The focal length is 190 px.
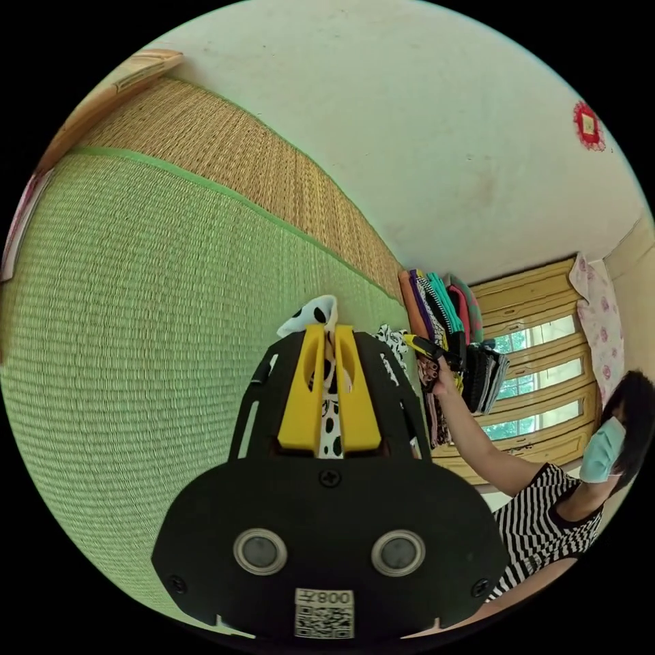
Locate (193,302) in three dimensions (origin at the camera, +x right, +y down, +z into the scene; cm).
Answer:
(-14.2, -3.1, 16.8)

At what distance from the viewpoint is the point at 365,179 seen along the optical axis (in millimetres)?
539

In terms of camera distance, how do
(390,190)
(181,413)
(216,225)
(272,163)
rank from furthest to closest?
1. (390,190)
2. (272,163)
3. (216,225)
4. (181,413)

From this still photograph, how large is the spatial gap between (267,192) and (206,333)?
28.4 centimetres

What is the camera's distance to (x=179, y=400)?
0.450 ft

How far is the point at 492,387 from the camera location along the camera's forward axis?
115.7 cm

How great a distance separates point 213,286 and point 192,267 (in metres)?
0.033

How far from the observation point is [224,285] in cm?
20.2

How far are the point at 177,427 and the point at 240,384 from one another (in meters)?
0.083

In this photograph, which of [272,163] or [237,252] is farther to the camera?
[272,163]

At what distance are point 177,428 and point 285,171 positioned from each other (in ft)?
1.642

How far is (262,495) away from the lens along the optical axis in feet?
0.136

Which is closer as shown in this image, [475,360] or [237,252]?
[237,252]

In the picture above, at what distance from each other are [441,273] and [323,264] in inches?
54.65

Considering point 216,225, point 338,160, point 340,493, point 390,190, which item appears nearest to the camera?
point 340,493

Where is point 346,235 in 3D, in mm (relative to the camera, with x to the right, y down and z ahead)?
(50, -288, 528)

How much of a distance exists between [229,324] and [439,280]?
1.038 m

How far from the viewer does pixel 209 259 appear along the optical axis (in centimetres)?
18.9

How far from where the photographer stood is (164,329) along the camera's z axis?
139 millimetres

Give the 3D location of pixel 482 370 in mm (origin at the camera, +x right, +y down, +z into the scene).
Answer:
(1210, 307, 1217)

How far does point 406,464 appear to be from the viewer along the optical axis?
0.162ft

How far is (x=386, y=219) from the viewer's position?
75.6cm

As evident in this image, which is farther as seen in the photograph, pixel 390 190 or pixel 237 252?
pixel 390 190
